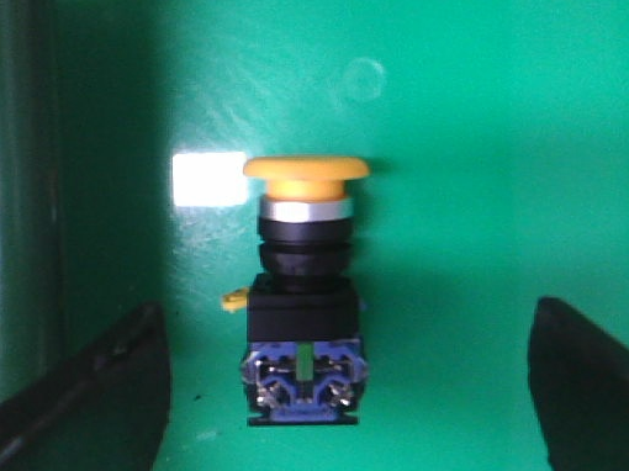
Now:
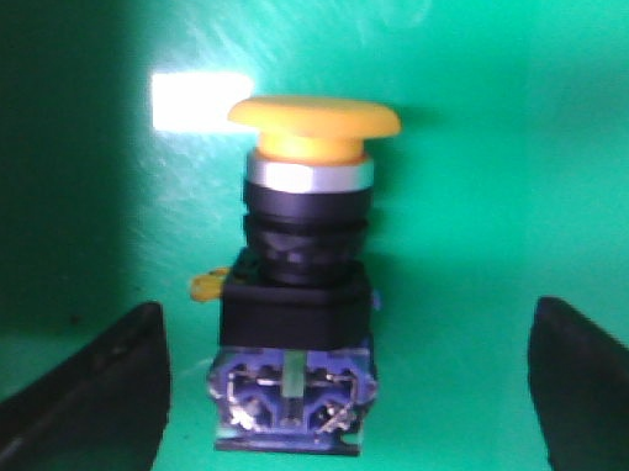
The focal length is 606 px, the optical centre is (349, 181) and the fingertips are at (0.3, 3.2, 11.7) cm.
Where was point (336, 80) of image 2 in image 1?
[319, 142]
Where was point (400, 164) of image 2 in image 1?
[374, 203]
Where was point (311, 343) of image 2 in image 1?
[316, 335]
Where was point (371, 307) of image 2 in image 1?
[359, 308]
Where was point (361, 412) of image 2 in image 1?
[358, 389]
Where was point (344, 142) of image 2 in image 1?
[329, 183]
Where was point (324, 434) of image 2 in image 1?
[330, 408]
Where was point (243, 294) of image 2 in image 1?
[262, 301]
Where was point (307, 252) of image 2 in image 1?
[308, 266]
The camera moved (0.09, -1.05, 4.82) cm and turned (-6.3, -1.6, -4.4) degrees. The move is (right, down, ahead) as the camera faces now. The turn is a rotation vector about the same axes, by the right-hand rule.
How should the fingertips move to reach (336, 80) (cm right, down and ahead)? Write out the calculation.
Same point in image 1: (319, 142)
Lens distortion: small
With the camera's turn undone = (319, 142) rotated by (6.3, 1.6, 4.4) degrees = (341, 73)
Parallax in y = 73 − 80 = -7 px, too small to triangulate
Depth ≈ 15.5 cm
Right of the camera = (x − centre x) × depth / focal length = (336 − 349) × 15.5 / 606 = -0.3 cm
Down from the camera = (y − centre y) × depth / focal length = (80 − 181) × 15.5 / 606 = -2.6 cm
From the fingertips = (right, down, depth) − fingertips = (-0.3, -2.6, 15.5) − (0.3, 3.2, 11.7) = (-0.6, -5.8, 3.8) cm
Would the fingertips close on that exact spot? no
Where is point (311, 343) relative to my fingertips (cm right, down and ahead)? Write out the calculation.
Same point in image 1: (316, 335)
Lens distortion: small
With the camera's turn undone = (316, 335) rotated by (6.3, 1.6, 4.4) degrees = (325, 263)
Parallax in y = 263 − 343 = -80 px
Pixels from centre = 263 − 181 = 82 px
Depth = (focal length × move down − pixels from centre × move ahead) / parallax = (606 × (-1.05) − 82 × 4.82) / (-80) = (-636.3 − 395.24) / (-80) = -1031.54 / (-80) = 12.9 cm
Right of the camera = (x − centre x) × depth / focal length = (311 − 349) × 12.9 / 606 = -0.8 cm
Down from the camera = (y − centre y) × depth / focal length = (343 − 181) × 12.9 / 606 = 3.4 cm
From the fingertips = (right, down, depth) − fingertips = (-0.8, 3.4, 12.9) − (0.3, 3.2, 11.7) = (-1.1, 0.2, 1.2) cm
Would the fingertips close on that exact spot? maybe
